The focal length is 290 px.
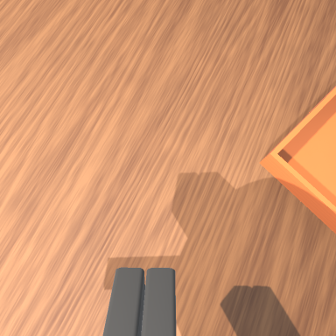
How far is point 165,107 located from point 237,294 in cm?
16.3

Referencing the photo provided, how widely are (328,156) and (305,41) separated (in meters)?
0.123

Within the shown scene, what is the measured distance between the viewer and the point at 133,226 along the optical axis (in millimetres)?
226

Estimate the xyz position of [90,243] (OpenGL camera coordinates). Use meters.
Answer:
(-0.059, -0.057, -0.220)

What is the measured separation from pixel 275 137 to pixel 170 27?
147 mm

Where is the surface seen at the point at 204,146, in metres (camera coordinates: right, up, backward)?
(0.031, 0.018, -0.250)

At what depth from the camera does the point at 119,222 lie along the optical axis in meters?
0.226

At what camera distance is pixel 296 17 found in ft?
0.986

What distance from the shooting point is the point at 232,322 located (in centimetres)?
21.0

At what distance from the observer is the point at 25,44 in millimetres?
268

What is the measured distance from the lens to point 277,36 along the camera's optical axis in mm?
291

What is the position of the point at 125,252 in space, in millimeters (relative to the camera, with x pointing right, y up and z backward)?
(-32, -64, -220)

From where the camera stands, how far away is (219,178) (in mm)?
242

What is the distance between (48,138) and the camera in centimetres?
24.3

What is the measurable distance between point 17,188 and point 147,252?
114 mm

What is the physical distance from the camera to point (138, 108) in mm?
257

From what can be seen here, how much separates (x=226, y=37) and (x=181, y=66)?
5.7 cm
